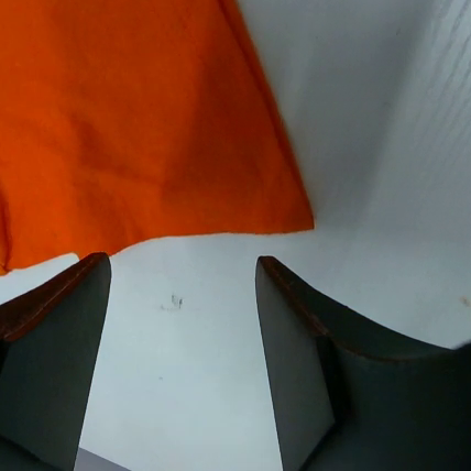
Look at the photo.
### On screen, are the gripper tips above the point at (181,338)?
yes

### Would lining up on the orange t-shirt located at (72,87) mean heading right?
no

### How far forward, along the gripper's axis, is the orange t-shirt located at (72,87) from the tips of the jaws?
2.2 inches

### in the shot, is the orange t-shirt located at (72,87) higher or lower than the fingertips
higher

